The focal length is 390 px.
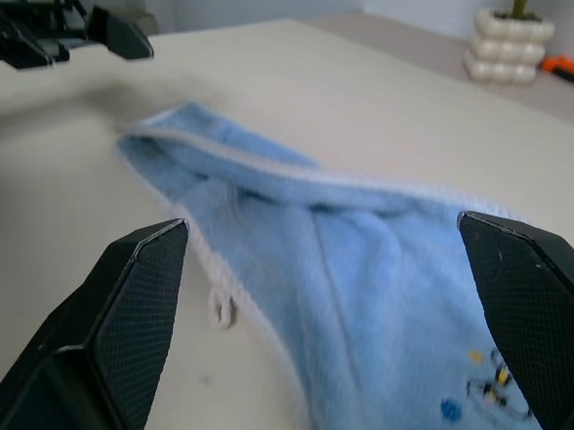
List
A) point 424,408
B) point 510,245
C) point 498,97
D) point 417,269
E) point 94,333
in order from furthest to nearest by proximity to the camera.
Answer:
point 498,97 > point 417,269 > point 424,408 > point 510,245 > point 94,333

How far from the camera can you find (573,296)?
62 mm

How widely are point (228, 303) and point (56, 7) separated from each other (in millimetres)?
260

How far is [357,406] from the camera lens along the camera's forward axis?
0.17 meters

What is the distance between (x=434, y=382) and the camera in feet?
0.59

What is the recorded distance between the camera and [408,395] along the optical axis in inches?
6.90

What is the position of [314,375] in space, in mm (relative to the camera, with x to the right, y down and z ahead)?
(13, 75, 180)

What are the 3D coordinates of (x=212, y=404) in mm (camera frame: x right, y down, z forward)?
(-34, 86, 176)

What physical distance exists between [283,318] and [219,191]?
0.12 meters

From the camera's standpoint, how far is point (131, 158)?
33.7 cm

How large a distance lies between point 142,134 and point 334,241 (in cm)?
21.1

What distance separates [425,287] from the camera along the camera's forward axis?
22.6cm

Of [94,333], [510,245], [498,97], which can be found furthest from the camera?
[498,97]

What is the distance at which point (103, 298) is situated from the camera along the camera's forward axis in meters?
0.06

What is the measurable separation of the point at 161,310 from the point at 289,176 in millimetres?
205

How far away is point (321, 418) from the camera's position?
0.17 metres

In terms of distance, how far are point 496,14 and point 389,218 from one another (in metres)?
0.45

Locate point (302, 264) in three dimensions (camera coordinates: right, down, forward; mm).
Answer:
(9, 30, 233)

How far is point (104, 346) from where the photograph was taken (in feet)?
0.20

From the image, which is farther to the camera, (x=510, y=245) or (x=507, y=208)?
(x=507, y=208)

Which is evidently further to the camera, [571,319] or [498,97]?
[498,97]

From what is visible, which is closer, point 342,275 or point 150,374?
point 150,374

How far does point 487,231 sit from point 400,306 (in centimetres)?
13.5
